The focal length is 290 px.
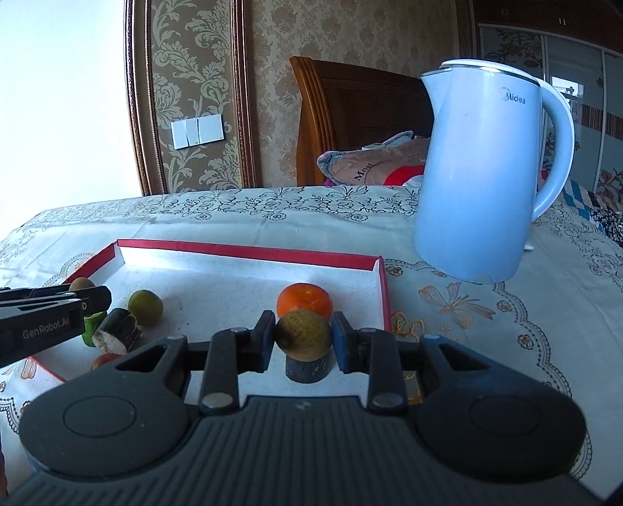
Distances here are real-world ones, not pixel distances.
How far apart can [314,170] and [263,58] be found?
1.616ft

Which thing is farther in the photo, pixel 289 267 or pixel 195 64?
pixel 195 64

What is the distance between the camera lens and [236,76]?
2.755 feet

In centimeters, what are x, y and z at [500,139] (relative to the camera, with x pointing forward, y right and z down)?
(21.3, 18.6, -10.0)

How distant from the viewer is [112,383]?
5.3 cm

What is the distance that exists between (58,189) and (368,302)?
92.8cm

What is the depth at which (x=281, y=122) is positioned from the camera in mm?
1076

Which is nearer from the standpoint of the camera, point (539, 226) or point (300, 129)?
point (539, 226)

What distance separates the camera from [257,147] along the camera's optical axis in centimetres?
104.8

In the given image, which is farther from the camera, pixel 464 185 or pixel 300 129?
pixel 300 129

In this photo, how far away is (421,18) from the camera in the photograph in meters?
1.42

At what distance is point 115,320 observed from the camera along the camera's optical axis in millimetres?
193

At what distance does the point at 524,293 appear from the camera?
0.803 feet

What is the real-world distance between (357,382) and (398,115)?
1.53 meters

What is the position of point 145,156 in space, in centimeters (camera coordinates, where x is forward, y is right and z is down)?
(74.3, -46.8, -26.7)

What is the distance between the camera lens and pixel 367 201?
47.7 cm

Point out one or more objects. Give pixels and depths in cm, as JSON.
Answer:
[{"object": "orange mandarin", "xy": [306, 302], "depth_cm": 21.2}, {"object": "darker olive fruit", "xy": [303, 335], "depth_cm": 12.3}, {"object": "pale blue Midea kettle", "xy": [479, 175], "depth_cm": 23.8}]

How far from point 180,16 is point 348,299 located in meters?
0.94
